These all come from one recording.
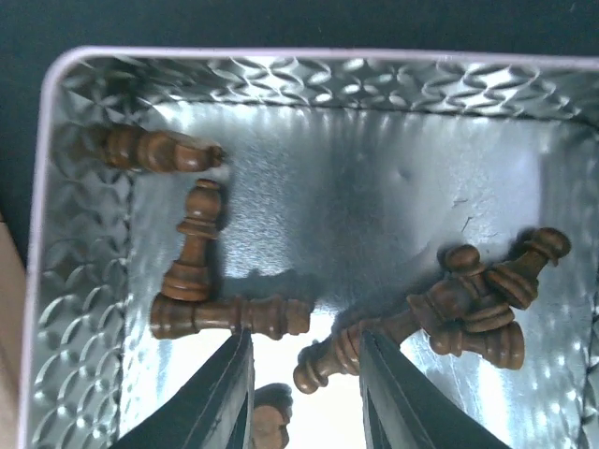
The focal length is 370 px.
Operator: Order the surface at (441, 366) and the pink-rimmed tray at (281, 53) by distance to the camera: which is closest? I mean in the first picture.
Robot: the pink-rimmed tray at (281, 53)
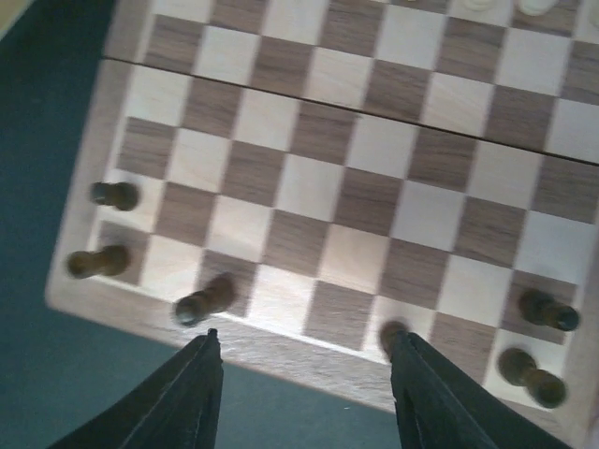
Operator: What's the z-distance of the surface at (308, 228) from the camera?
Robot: 18.8 cm
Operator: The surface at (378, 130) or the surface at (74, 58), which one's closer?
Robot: the surface at (378, 130)
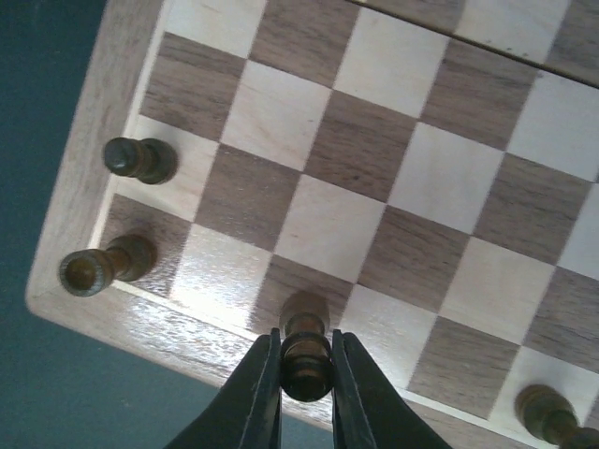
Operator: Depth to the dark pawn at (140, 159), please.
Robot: 10.6 cm
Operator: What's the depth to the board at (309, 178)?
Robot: 12.6 cm
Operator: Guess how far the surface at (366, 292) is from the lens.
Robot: 12.8 cm
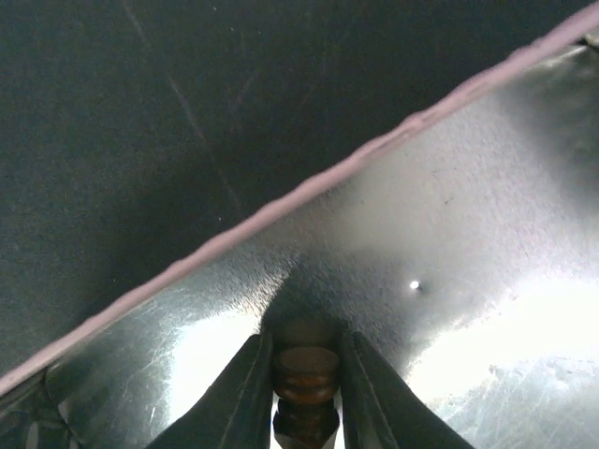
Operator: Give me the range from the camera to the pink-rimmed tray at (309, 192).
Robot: 9.6 cm
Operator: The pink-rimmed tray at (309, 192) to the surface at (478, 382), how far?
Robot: 6.9 cm
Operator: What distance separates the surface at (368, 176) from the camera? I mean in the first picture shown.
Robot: 13.3 cm
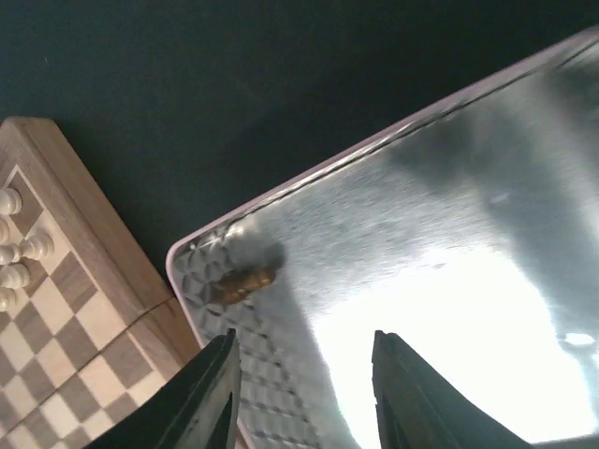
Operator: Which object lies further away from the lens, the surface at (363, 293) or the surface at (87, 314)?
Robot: the surface at (87, 314)
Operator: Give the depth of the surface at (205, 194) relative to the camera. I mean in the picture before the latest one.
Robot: 9.8 cm
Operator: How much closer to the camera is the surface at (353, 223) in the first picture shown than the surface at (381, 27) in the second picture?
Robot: 5.2 cm
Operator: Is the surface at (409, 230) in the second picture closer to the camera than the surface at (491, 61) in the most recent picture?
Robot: no
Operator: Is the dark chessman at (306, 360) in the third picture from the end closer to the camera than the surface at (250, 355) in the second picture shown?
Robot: yes
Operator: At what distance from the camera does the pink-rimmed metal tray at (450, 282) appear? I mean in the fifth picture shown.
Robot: 16.1 cm
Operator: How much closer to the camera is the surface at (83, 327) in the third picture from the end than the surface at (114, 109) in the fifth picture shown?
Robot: 7.6 cm
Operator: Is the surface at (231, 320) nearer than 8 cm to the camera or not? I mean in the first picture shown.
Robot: no
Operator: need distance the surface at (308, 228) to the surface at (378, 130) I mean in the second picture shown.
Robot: 6.1 cm
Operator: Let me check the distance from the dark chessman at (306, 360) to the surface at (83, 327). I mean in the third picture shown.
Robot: 10.0 cm
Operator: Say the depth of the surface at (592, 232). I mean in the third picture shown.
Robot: 12.1 cm
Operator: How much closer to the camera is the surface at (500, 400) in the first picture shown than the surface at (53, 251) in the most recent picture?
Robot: 9.1 cm
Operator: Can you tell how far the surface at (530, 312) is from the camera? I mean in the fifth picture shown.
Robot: 15.1 cm
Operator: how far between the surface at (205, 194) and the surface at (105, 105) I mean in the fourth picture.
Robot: 3.5 cm
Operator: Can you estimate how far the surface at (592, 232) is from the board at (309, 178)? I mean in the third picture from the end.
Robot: 9.6 cm
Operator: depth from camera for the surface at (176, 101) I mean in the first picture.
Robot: 13.9 cm
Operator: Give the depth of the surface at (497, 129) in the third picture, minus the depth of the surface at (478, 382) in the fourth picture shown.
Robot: 2.1 cm
